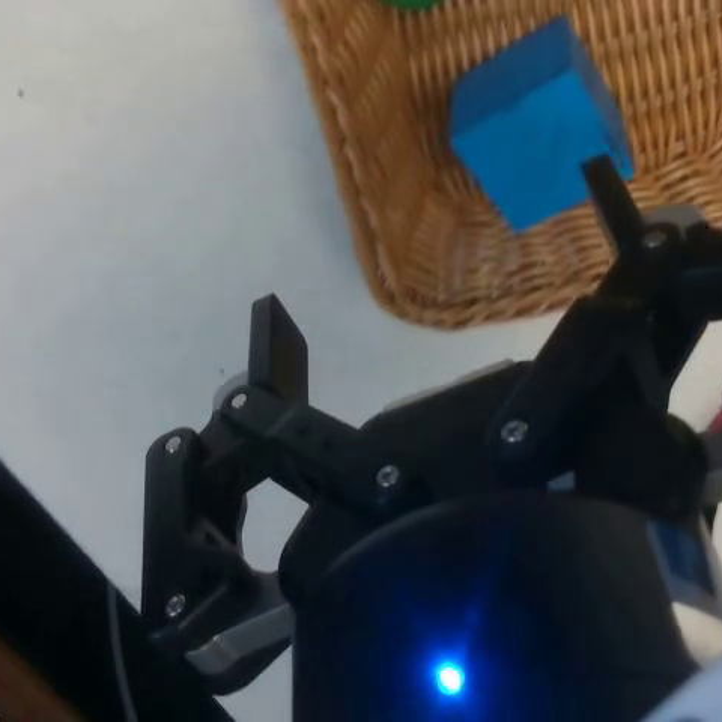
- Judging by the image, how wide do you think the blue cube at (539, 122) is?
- Roughly 6.0 centimetres.
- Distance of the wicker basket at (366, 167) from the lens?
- It's about 35.4 centimetres away.
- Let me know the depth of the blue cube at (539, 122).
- 32.6 centimetres from the camera.
